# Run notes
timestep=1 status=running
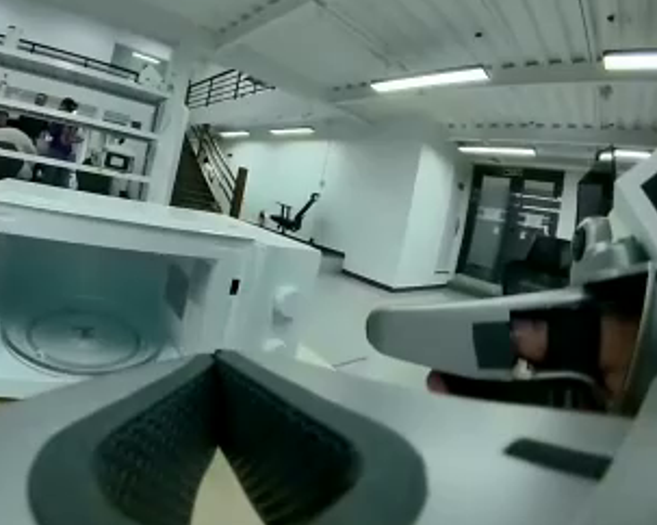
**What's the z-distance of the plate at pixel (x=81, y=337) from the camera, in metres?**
From the viewpoint of this photo, the plate at pixel (x=81, y=337) is 0.40 m away.

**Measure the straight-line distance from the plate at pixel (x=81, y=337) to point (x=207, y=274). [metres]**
The direct distance between the plate at pixel (x=81, y=337) and point (x=207, y=274) works out to 0.23 m.

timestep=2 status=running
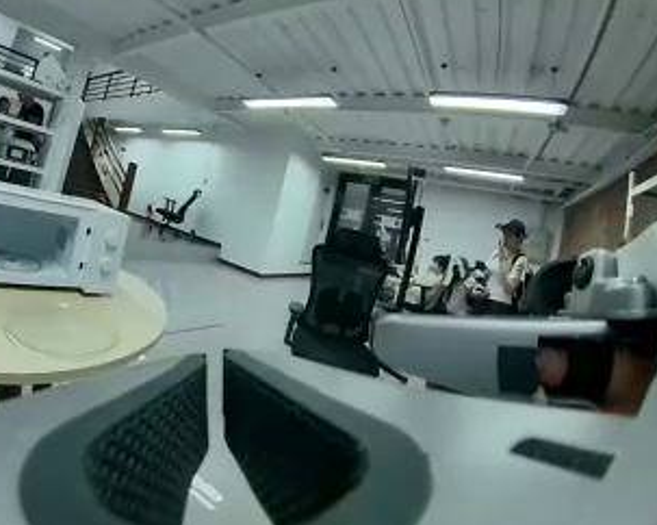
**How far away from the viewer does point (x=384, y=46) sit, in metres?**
Point (x=384, y=46) sits 2.75 m from the camera.

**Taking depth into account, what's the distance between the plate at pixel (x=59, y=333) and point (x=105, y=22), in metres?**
The real-world distance between the plate at pixel (x=59, y=333) and point (x=105, y=22) is approximately 3.84 m.

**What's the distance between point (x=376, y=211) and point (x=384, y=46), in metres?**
Point (x=376, y=211) and point (x=384, y=46) sit about 3.12 m from each other.

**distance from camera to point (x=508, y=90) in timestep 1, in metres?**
Looking through the camera, point (x=508, y=90) in timestep 1 is about 3.53 m away.

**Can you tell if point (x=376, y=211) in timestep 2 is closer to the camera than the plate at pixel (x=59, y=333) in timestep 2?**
no

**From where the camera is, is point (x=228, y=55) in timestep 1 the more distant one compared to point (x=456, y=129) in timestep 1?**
no

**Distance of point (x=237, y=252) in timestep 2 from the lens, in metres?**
The camera depth at point (x=237, y=252) in timestep 2 is 5.41 m.

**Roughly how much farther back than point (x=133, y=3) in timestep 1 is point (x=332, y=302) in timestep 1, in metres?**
The extra depth of point (x=332, y=302) in timestep 1 over point (x=133, y=3) in timestep 1 is 1.76 m.

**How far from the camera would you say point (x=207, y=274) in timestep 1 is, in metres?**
The camera sees point (x=207, y=274) in timestep 1 at a depth of 0.41 m.

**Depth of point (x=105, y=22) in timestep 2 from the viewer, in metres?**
Along the camera's viewing axis, point (x=105, y=22) in timestep 2 is 2.41 m out.

